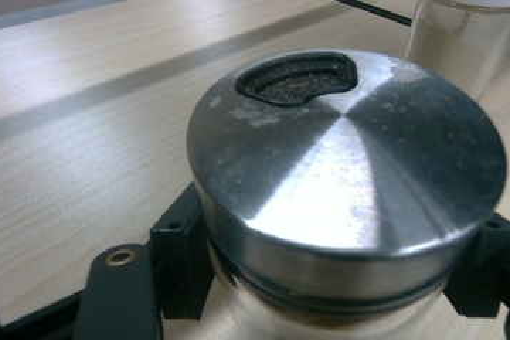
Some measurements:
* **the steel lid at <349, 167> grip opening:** 6 centimeters
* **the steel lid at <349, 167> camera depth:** 6 centimeters
